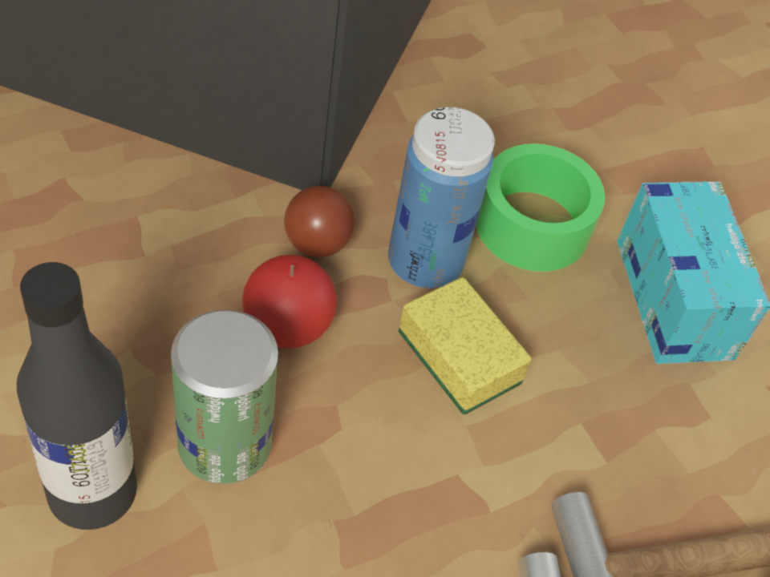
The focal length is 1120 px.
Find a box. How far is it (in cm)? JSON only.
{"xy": [691, 272], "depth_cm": 83.8}
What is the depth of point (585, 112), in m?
1.04
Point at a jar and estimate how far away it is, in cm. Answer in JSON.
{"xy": [440, 196], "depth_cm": 80.2}
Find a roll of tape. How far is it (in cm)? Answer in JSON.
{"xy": [550, 182], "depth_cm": 95.7}
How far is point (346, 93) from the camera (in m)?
0.88
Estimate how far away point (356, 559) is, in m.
0.75
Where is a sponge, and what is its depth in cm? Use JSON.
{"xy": [464, 344], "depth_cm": 82.2}
